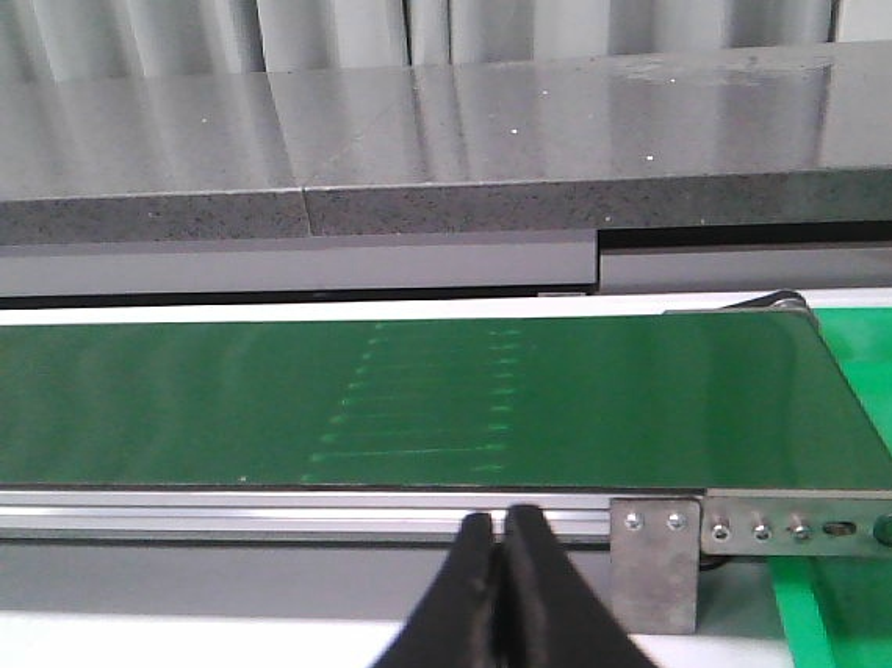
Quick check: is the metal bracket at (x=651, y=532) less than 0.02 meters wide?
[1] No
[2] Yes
1
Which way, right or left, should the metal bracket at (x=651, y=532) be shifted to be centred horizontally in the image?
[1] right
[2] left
2
